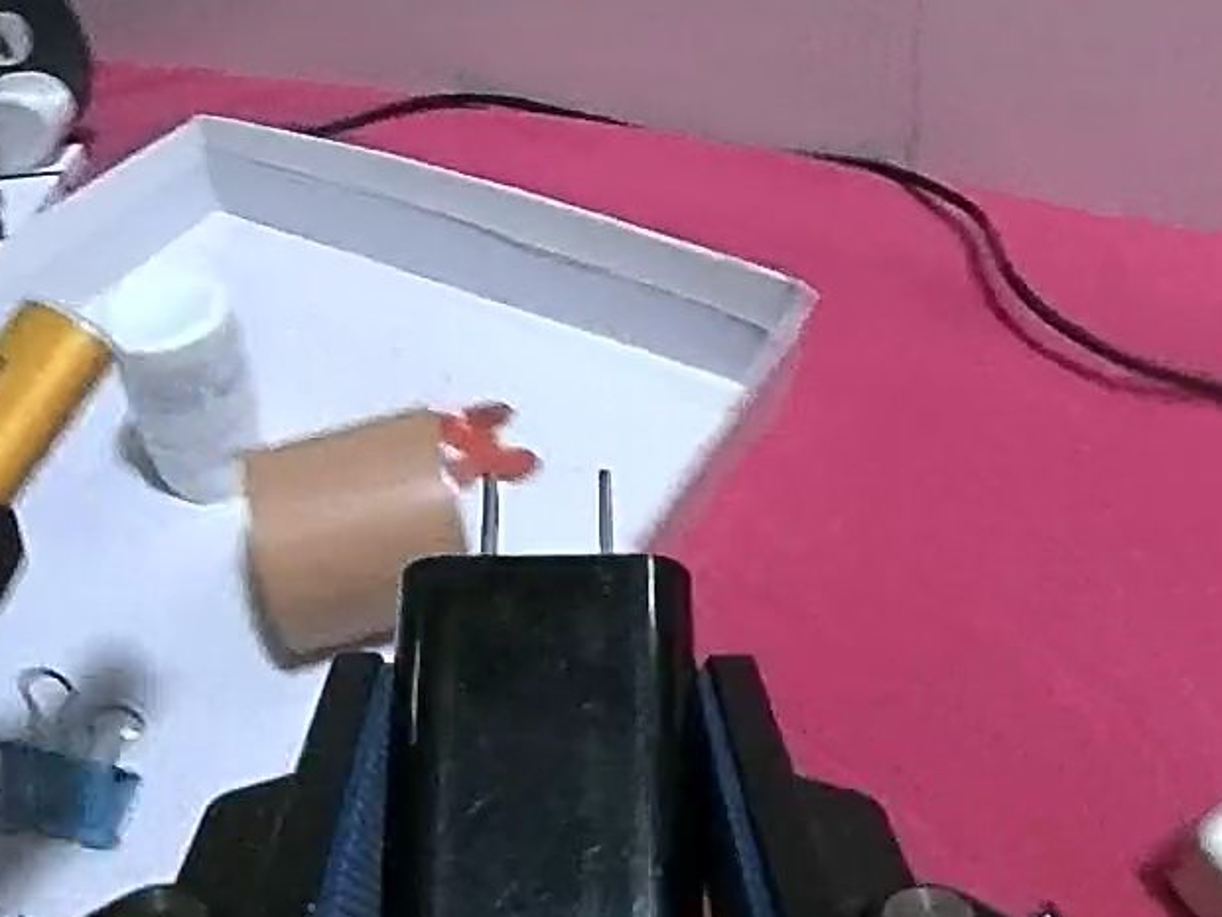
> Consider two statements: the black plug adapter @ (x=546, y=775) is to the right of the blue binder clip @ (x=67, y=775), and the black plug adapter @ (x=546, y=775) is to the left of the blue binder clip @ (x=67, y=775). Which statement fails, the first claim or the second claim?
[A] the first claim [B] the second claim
[B]
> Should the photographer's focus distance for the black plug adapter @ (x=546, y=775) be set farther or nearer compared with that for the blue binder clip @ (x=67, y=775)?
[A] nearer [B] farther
[A]
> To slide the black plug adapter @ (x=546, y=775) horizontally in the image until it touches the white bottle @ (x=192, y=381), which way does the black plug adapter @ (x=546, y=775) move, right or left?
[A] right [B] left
[B]
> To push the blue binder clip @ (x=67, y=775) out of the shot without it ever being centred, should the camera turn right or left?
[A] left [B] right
[B]
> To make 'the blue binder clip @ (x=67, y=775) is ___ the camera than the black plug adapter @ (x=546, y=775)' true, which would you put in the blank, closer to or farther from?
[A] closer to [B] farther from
[B]
